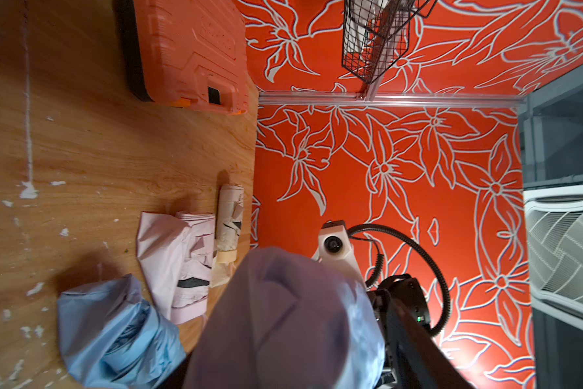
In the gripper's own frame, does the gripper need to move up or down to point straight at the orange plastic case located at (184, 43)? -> up
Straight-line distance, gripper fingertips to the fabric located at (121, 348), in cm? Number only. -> 25.1
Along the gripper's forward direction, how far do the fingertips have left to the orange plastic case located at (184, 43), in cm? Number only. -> 26.4
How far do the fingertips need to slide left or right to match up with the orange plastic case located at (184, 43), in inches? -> left 6.6
